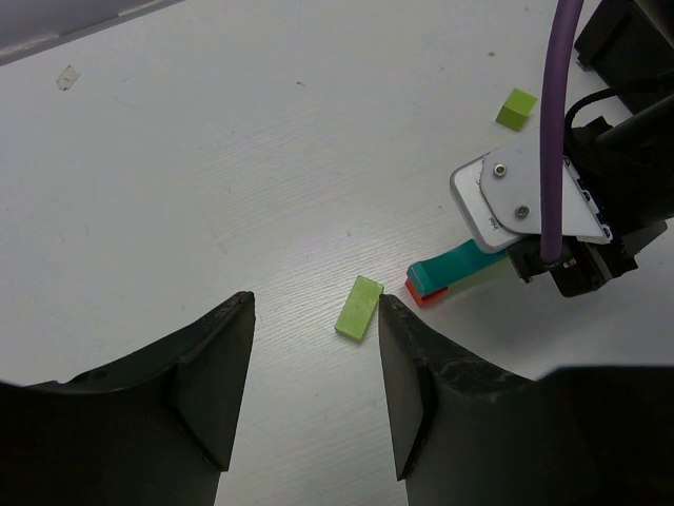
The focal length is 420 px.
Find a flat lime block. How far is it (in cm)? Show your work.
Position in the image: (359, 307)
Edges: (346, 338), (371, 281)
Size in the image = √((371 − 346)² + (338 − 281)²) = 62 px
Actual size ≈ 5.2 cm
Depth = focal length × actual size ÷ size in the image = 420 × 5.2 ÷ 62 = 35.2 cm
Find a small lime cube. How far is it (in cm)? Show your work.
Position in the image: (517, 108)
Edges: (504, 103), (529, 115)
Size in the image = √((529 − 504)² + (115 − 103)²) = 28 px
Actual size ≈ 2.5 cm
Depth = focal length × actual size ÷ size in the image = 420 × 2.5 ÷ 28 = 37.5 cm
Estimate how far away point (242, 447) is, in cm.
34.3
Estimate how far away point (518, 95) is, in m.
0.392
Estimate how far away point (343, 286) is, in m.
0.377
